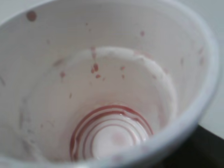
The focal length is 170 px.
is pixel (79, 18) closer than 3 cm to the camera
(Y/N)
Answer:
N.
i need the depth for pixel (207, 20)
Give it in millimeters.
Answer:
189
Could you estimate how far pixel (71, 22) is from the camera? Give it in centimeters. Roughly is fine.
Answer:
7
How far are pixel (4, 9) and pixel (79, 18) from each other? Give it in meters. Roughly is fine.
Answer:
0.26
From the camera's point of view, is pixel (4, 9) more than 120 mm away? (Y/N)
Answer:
Y.
